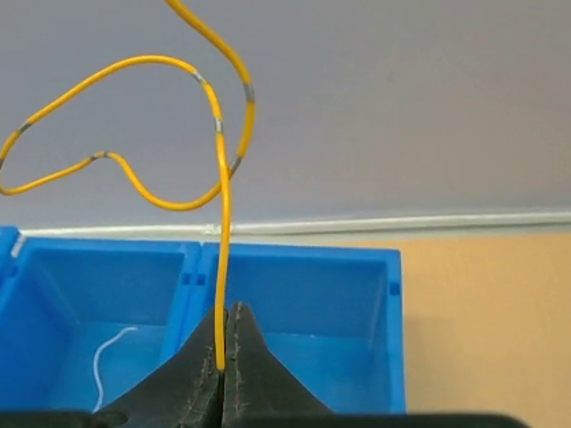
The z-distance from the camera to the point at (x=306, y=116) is 49.5 cm.
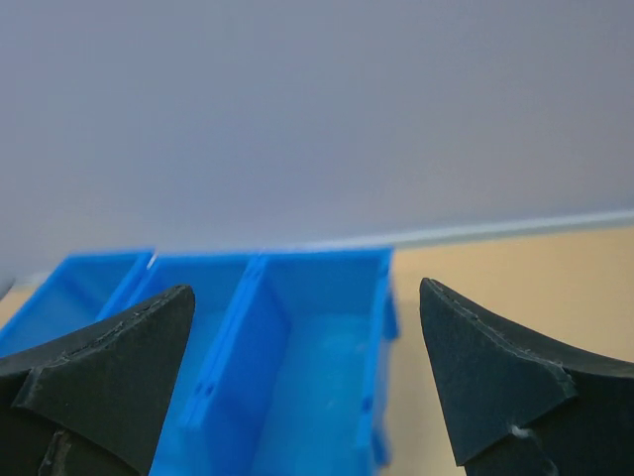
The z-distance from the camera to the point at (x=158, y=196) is 60.6 cm.
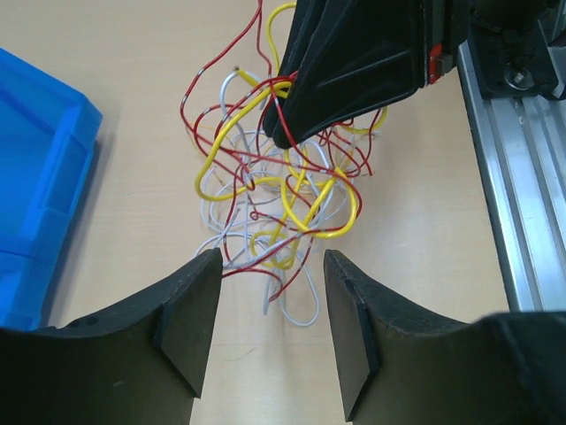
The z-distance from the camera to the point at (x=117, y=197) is 33.6 cm.
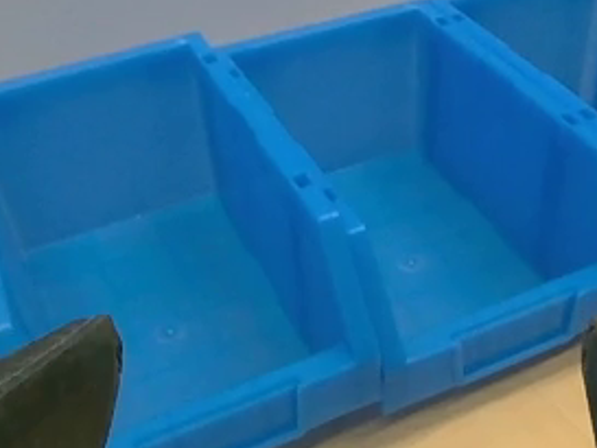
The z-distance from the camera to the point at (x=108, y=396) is 15.0 cm.
